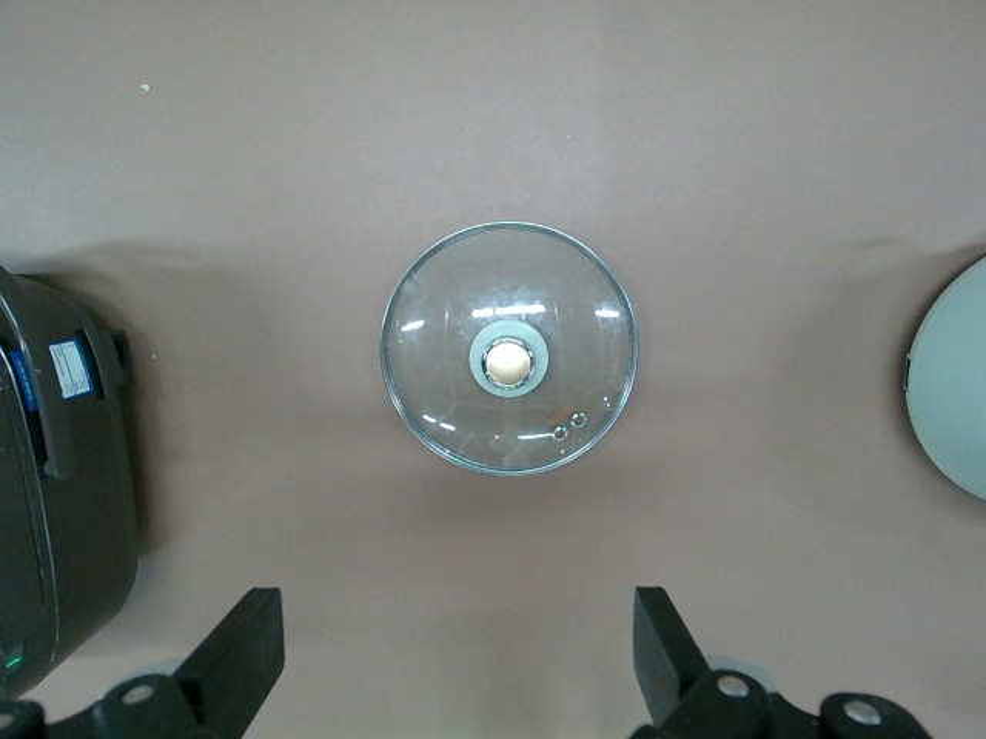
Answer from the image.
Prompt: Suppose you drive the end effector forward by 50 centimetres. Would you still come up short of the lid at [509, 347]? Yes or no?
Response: no

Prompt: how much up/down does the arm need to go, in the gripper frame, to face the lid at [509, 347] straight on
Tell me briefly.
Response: I'd say 5.6 centimetres up.

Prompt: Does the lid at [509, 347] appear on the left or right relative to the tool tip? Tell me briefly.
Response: Right for the lid at [509, 347].

